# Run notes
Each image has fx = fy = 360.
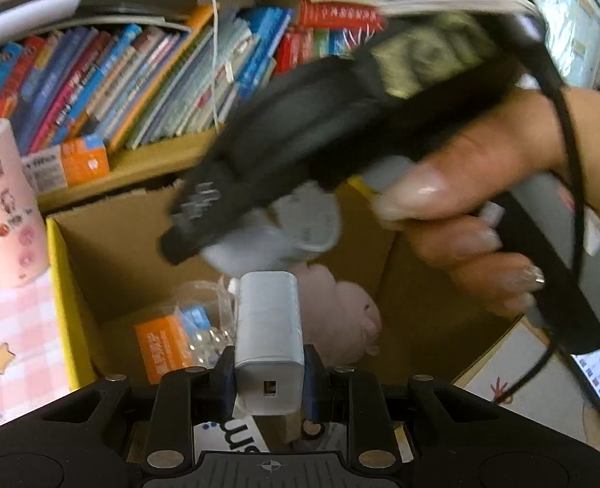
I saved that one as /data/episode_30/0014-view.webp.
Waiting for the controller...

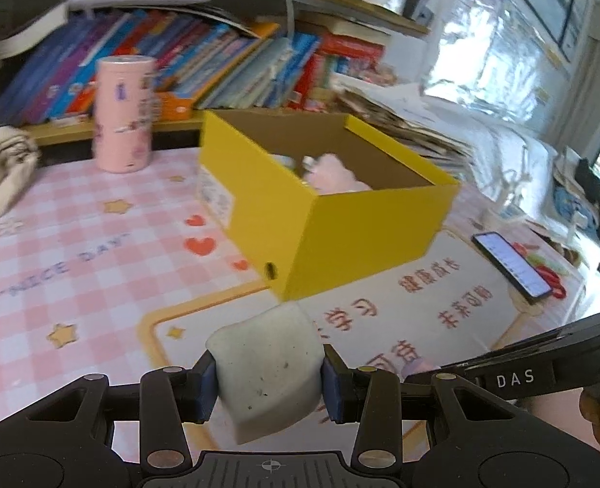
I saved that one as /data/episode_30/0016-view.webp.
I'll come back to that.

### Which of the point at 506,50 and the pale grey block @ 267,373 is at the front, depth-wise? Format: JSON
{"estimate": "pale grey block @ 267,373"}

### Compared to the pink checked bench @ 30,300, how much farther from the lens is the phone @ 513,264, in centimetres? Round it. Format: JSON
{"estimate_cm": 27}

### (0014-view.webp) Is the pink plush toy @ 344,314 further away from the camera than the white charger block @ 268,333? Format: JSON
{"estimate": true}

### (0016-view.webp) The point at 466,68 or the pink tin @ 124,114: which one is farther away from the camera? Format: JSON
{"estimate": "point at 466,68"}

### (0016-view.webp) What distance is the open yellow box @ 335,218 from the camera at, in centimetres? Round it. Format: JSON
{"estimate_cm": 31}

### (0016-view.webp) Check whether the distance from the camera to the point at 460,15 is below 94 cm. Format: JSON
{"estimate": false}

